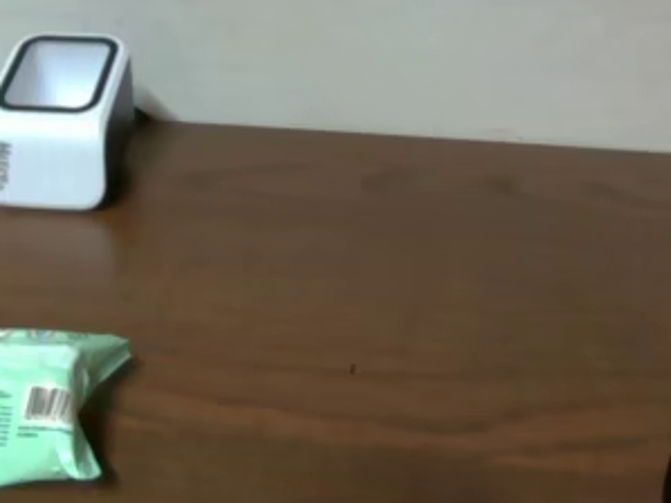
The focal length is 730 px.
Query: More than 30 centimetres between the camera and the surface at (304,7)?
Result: yes
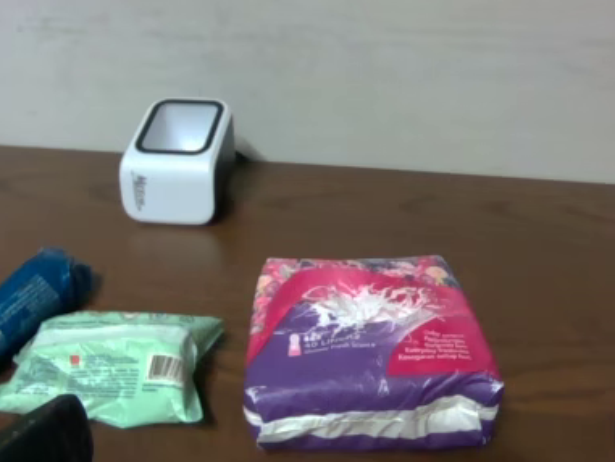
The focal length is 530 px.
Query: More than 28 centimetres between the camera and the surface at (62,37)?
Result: yes
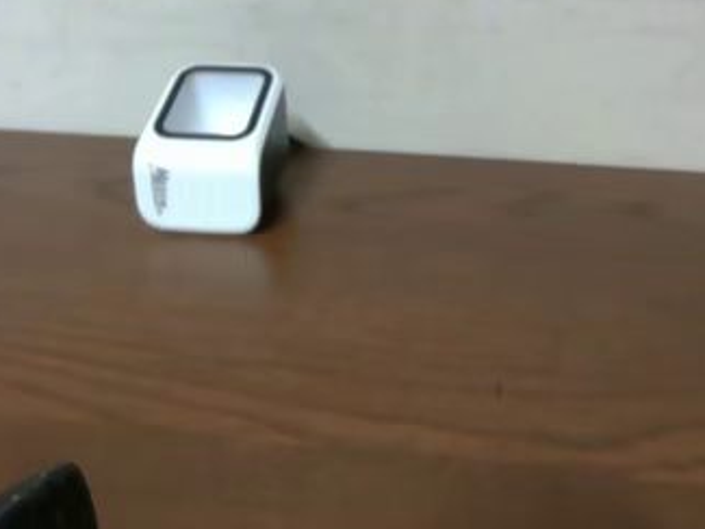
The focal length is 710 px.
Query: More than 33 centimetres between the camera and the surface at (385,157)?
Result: yes
